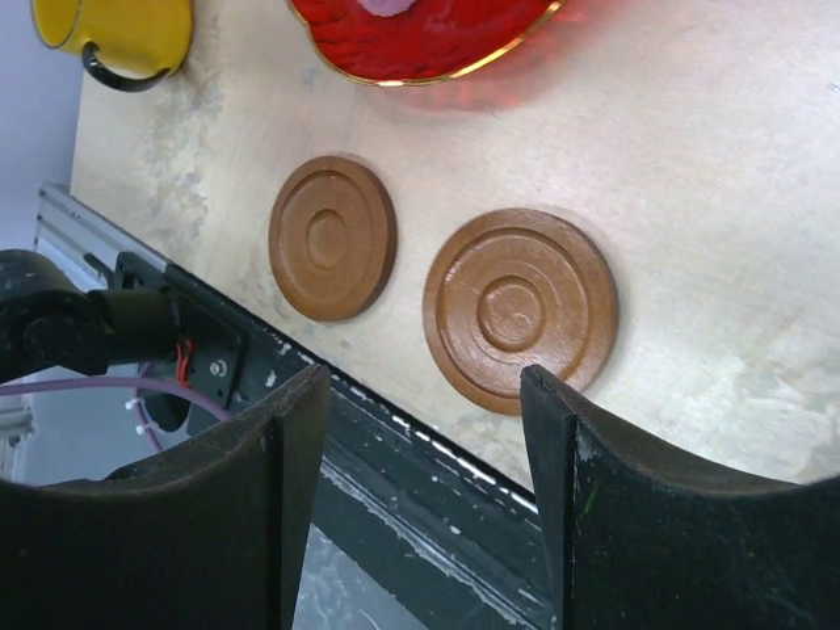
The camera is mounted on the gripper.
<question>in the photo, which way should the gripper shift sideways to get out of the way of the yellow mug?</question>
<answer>right</answer>
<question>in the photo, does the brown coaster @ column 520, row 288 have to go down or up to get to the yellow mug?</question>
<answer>up</answer>
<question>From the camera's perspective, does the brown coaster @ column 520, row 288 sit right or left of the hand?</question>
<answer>right</answer>
